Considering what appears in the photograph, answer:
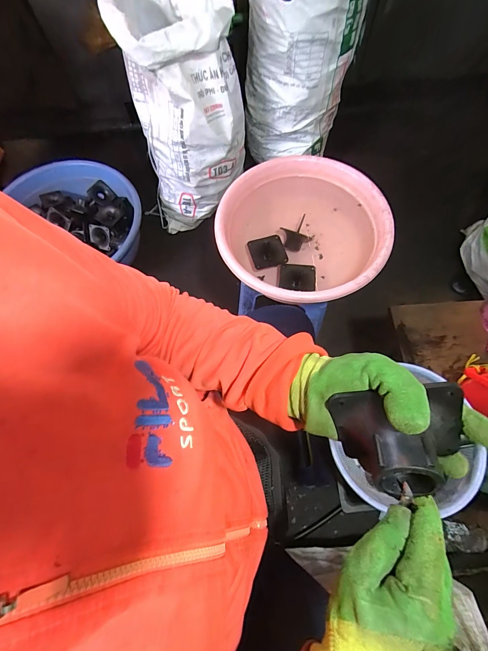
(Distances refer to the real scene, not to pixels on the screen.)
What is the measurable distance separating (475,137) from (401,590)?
201.8 cm

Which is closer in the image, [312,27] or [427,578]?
[427,578]

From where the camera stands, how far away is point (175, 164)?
3.984ft

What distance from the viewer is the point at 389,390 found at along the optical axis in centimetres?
20.8

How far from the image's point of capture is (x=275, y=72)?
46.04 inches

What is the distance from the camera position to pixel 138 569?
16.5 cm

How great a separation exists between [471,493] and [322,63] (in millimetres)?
1368

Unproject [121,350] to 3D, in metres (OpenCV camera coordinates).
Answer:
(-0.082, 0.017, 0.208)

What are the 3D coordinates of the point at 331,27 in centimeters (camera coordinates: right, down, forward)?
(28.9, -97.9, 103.4)

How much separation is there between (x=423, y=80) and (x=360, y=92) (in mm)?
293

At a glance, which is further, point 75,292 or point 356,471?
point 356,471

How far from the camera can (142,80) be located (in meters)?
1.026

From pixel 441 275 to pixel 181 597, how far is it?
5.005ft

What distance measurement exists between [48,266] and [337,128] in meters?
1.853

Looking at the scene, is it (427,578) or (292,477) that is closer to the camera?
(427,578)

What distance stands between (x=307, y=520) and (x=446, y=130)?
74.99 inches

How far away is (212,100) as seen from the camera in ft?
3.574

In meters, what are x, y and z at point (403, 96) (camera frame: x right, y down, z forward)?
(0.789, -1.126, 1.534)

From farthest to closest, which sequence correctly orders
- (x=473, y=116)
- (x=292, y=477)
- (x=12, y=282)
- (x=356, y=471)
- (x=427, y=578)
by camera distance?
(x=473, y=116), (x=292, y=477), (x=356, y=471), (x=427, y=578), (x=12, y=282)

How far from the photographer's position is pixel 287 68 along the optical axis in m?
1.136

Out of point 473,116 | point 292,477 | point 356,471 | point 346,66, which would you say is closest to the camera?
point 356,471

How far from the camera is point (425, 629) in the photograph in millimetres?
176

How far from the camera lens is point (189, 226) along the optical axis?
1467mm
